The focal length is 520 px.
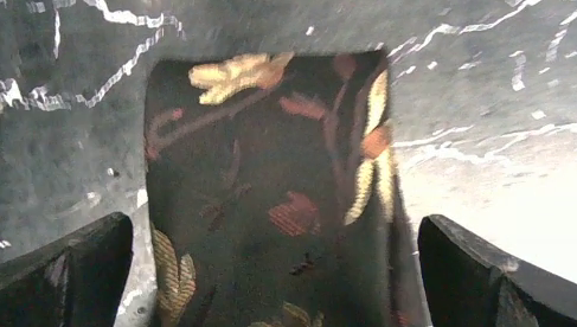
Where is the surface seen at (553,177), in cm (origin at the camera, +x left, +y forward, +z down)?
(-9.0, 17.1, 0.5)

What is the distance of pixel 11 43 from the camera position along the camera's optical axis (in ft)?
0.614

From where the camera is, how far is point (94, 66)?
0.184 metres

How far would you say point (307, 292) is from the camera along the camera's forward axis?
0.115 meters

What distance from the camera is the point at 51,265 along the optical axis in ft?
0.335

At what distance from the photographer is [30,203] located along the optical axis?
7.07 inches

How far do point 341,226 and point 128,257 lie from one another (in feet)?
0.225

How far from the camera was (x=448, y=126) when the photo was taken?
17.5 cm

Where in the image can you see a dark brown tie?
(270, 218)

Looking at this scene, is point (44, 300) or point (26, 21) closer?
point (44, 300)

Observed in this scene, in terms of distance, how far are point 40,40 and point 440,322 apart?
16.4 cm

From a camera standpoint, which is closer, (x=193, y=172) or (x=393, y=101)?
(x=193, y=172)

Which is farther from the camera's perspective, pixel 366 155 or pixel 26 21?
pixel 26 21

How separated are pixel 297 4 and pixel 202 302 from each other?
112 mm

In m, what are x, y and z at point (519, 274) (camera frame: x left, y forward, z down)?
(-0.043, 0.095, 0.021)

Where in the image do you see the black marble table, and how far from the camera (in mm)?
[568, 196], 170 mm

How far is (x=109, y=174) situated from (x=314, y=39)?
86 millimetres

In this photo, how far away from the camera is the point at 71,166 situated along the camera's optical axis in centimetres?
18.0

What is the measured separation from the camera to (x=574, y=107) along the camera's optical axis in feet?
0.570
